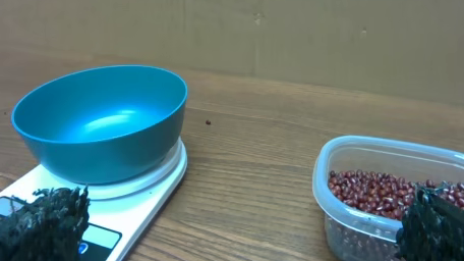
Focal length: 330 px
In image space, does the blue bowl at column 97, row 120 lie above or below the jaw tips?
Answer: The blue bowl at column 97, row 120 appears above the jaw tips in the photo.
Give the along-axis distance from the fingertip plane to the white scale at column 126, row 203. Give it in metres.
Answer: Estimated 0.164 m.
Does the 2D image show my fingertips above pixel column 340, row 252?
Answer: Yes.
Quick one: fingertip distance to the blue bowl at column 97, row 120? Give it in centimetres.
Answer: Estimated at 35.5 cm.
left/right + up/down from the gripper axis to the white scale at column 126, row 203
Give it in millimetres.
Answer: You'd move 118 mm to the left and 160 mm down.
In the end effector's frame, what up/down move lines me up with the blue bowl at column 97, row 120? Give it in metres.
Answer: The up/down offset of the blue bowl at column 97, row 120 from the tool axis, in the tool frame, is 0.133 m down.
